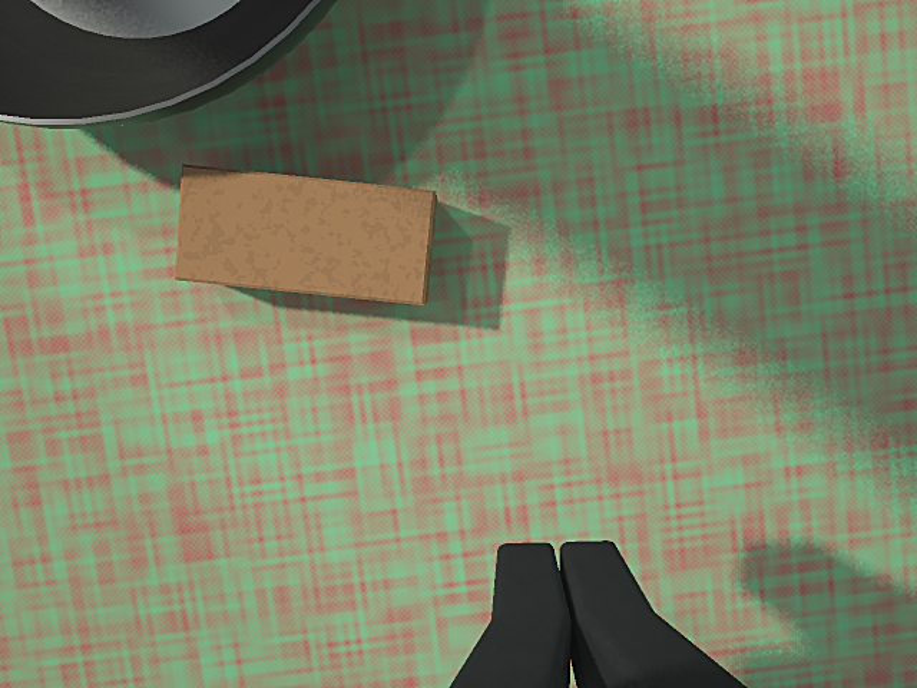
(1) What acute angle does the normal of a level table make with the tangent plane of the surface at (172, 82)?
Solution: ~45 degrees
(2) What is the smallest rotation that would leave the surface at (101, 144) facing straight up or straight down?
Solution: ~0 degrees
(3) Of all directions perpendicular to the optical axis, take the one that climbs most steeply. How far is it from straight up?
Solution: ~84 degrees
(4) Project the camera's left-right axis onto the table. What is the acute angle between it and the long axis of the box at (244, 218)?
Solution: ~6 degrees
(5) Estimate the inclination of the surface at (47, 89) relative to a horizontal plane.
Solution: ~49 degrees
